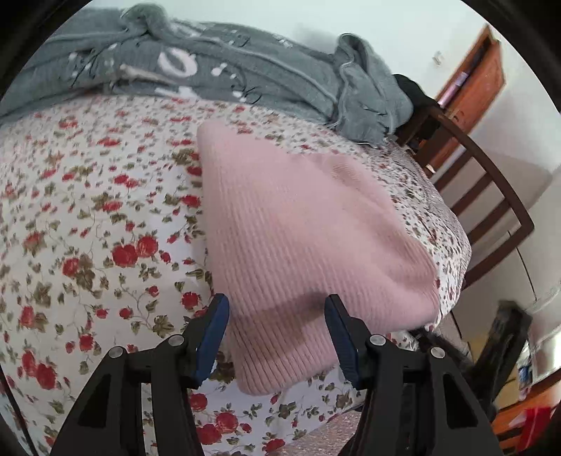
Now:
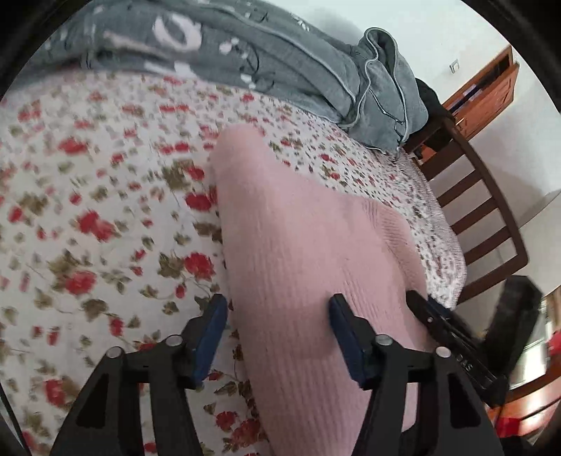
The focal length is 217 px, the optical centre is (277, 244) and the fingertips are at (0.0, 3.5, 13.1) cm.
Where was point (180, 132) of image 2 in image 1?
[184, 134]
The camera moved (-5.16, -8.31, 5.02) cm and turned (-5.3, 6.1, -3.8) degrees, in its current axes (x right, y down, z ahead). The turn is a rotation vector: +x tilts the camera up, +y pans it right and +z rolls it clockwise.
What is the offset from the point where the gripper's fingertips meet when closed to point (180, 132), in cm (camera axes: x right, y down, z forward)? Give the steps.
In image 1: (184, 134)
Lens distortion: too large to triangulate
Estimated depth ~ 20.3 cm
Right of the camera ~ -11.0 cm
Down from the camera ~ -12.7 cm
Offset = (right, down, depth) - fingertips = (-11.0, -12.7, 20.3) - (0.0, 3.5, 13.1) = (-11.0, -16.2, 7.2) cm
Would the fingertips close on that exact spot? no
